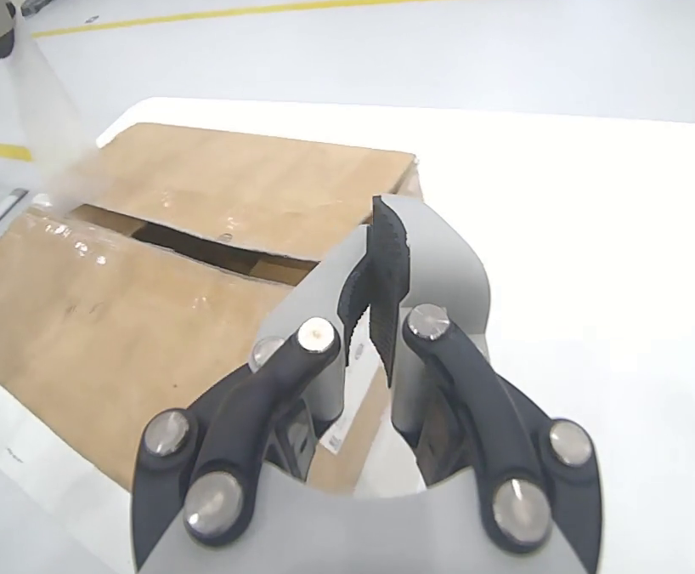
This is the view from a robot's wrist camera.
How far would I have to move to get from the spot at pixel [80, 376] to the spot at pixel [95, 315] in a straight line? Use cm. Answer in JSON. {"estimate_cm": 3.8}
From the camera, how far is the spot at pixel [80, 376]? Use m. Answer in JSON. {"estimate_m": 0.251}
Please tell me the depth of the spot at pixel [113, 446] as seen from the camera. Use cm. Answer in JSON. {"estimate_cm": 22.2}
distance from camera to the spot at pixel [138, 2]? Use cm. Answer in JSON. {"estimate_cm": 306.4}
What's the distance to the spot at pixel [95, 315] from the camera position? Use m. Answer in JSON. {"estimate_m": 0.269}
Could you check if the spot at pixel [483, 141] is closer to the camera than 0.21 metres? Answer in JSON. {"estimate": false}
